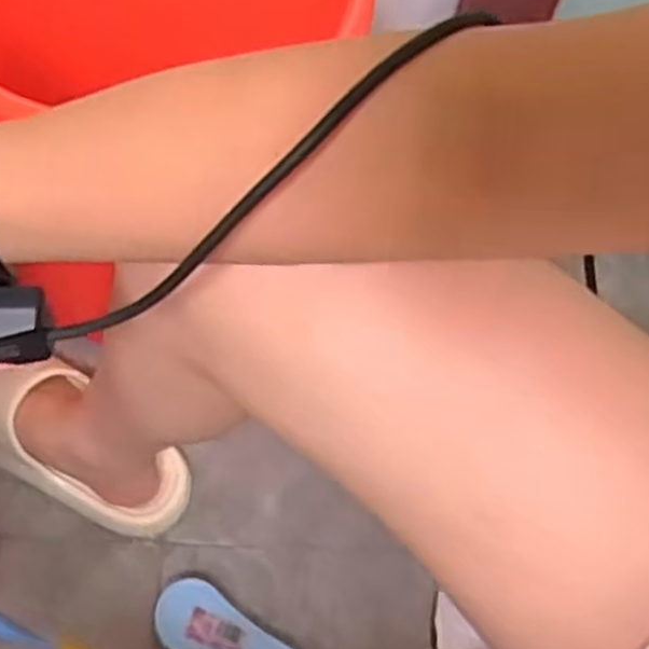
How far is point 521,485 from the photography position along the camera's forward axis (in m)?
0.363

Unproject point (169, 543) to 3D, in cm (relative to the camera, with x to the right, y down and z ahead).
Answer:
(-13.2, 18.1, 73.5)

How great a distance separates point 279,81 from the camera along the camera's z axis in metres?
0.275

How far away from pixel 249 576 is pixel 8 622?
0.195m

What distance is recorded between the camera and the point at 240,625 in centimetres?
68.4

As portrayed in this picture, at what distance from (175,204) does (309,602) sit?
1.714ft

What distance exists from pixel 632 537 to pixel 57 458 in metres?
0.468

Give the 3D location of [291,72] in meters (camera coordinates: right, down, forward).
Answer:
(-0.011, -0.082, 0.275)

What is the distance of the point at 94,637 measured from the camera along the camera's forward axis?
68.8cm

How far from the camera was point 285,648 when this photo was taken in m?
0.681

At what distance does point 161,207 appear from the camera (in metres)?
0.280

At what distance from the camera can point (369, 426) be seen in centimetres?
36.1

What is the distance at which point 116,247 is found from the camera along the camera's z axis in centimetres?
29.5

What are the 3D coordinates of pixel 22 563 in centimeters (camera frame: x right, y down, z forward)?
(-25.0, 19.6, 70.9)

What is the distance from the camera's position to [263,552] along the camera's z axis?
2.438 feet
